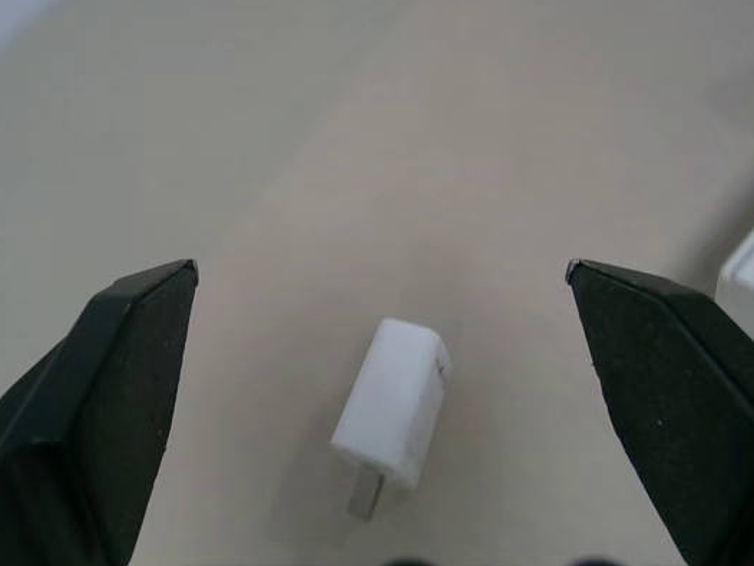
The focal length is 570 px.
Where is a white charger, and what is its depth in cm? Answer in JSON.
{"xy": [394, 404], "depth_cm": 17.3}
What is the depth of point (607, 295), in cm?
9.0
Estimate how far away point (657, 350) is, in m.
0.076
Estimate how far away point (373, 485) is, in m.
0.189
